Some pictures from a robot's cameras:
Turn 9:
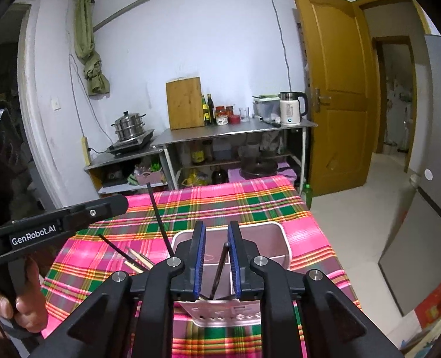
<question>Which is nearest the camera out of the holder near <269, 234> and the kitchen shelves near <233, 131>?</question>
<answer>The holder.</answer>
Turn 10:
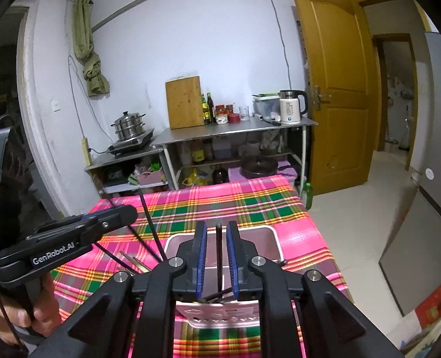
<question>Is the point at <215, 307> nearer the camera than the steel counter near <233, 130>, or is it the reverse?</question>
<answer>The point at <215, 307>.</answer>
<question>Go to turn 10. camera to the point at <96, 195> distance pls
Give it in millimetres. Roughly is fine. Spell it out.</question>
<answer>One thousand three hundred thirty-four millimetres.</answer>
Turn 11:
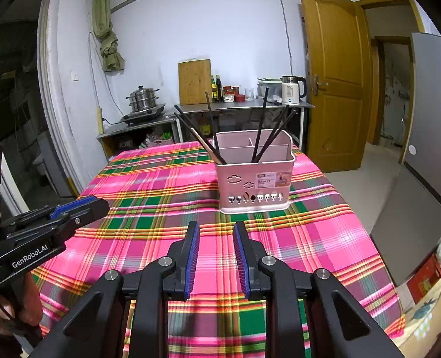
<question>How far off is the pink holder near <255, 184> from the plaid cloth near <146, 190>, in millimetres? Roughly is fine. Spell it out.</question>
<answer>Three hundred one millimetres.</answer>
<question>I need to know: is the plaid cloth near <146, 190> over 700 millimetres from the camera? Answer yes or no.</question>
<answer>No.</answer>
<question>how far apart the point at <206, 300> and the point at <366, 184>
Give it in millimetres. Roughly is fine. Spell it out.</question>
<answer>Two thousand twenty-five millimetres.</answer>
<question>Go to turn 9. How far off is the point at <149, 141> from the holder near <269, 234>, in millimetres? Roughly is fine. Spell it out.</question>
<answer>One thousand three hundred fifty-four millimetres.</answer>
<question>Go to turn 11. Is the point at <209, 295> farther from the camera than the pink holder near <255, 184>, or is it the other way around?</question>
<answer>The pink holder near <255, 184>.</answer>
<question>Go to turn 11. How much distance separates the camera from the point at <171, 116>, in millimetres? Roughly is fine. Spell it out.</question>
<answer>One thousand three hundred eleven millimetres.</answer>
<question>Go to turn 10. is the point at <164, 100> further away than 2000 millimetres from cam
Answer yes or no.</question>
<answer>No.</answer>
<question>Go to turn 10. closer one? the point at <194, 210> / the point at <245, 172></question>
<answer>The point at <194, 210>.</answer>
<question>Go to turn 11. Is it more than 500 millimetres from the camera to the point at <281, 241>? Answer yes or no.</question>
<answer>No.</answer>
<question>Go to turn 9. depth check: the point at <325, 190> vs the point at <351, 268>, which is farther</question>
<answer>The point at <325, 190>.</answer>
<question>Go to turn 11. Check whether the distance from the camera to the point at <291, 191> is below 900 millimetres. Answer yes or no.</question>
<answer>Yes.</answer>
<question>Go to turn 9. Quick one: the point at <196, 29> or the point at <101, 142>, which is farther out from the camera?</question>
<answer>The point at <101, 142>.</answer>
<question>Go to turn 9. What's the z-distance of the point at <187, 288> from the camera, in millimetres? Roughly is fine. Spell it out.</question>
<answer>Sixty-five millimetres.</answer>
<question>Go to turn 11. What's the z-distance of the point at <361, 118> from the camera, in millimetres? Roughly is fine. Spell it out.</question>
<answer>One thousand three hundred eighty-seven millimetres.</answer>
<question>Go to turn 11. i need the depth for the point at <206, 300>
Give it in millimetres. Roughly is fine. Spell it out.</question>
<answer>Two hundred eleven millimetres.</answer>
